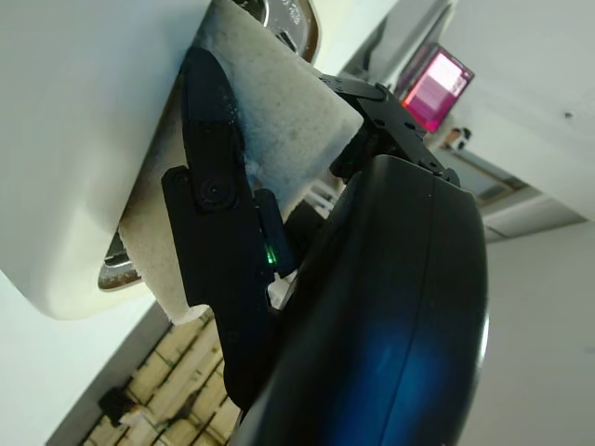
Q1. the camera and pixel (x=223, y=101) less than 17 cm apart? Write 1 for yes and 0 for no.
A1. 1

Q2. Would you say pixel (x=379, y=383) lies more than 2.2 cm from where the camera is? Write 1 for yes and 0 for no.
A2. 1

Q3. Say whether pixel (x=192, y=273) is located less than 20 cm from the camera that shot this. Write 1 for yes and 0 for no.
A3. 1

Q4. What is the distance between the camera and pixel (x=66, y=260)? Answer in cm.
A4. Roughly 11.4 cm

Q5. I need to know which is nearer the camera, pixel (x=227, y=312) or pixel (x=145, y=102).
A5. Pixel (x=227, y=312)

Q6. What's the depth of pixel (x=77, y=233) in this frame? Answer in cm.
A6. Roughly 11.0 cm

